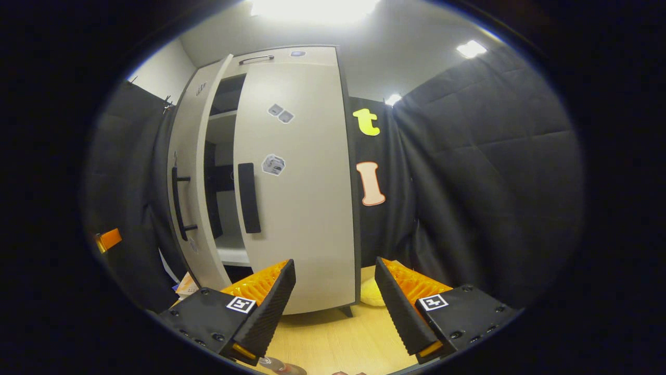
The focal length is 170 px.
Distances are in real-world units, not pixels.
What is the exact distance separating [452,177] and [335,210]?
0.745 m

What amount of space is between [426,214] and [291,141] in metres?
0.978

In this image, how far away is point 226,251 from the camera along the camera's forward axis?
390 millimetres

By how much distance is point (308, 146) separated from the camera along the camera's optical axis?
0.331 metres

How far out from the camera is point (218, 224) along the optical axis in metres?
0.579

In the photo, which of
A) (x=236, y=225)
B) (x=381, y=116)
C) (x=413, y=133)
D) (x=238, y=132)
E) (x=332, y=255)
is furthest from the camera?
(x=381, y=116)

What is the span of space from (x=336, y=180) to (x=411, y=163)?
88.5 centimetres

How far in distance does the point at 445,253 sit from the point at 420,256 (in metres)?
0.197

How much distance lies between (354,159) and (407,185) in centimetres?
83.5

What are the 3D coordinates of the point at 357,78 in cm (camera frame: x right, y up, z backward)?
(20.9, 114.9, -114.6)

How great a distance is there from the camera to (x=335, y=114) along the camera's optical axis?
0.340 meters

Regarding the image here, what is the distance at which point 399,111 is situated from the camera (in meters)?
1.073

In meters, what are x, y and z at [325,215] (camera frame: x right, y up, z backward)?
(-0.019, -0.060, -0.350)

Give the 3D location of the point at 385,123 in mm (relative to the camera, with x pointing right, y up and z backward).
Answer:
(400, 595, -1141)

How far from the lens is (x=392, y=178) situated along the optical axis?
1.073 m

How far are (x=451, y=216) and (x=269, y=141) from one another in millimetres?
960

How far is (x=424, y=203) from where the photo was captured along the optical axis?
957 mm

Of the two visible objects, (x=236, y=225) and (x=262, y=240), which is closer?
(x=262, y=240)

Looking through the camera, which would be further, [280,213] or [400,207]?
[400,207]

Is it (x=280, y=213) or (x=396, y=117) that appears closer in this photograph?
(x=280, y=213)

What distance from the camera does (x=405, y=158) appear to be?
1.081 m

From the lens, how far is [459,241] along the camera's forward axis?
69.1 cm

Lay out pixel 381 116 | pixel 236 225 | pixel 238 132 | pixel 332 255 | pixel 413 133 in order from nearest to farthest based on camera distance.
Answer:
pixel 238 132 < pixel 332 255 < pixel 236 225 < pixel 413 133 < pixel 381 116
